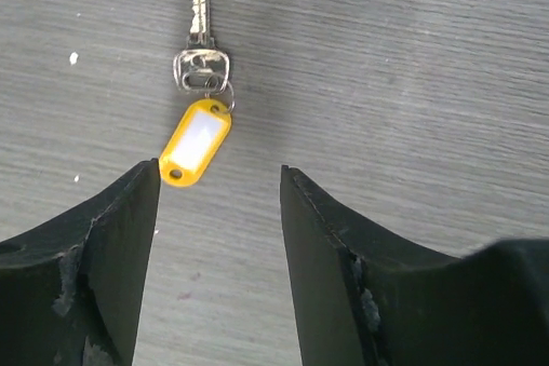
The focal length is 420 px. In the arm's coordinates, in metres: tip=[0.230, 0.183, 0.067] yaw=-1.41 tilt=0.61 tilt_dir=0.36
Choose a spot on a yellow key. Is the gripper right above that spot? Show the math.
Yellow key: pixel (203, 129)
Going straight down, the gripper lands at: (234, 133)
Gap right in the picture ≈ -0.014 m
Gap up in the picture ≈ 0.003 m
Picture right, in the arm's axes = (cos(yaw), sin(yaw)) = (cos(-1.41), sin(-1.41)) = (0.160, -0.987)
Picture up, in the arm's axes = (-sin(yaw), cos(yaw)) = (0.987, 0.160)
Move = gap right × picture right + gap up × picture up = -0.014 × (0.160, -0.987) + 0.003 × (0.987, 0.160) = (0.001, 0.014) m
Target = tip + move = (0.230, 0.183) + (0.001, 0.014) = (0.231, 0.197) m
Distance to move = √(0.001² + 0.014²) = 0.014 m
Lined up (within 0.02 m)? 0.014 < 0.02, so yes
